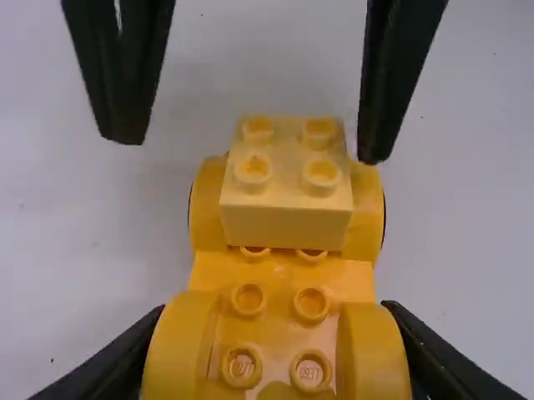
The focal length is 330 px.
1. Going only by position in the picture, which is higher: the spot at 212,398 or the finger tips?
The finger tips are higher in the picture.
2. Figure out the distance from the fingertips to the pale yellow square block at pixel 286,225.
That's about 1.3 inches.
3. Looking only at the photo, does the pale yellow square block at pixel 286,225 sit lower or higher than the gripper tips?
In the photo, the pale yellow square block at pixel 286,225 appears higher than the gripper tips.
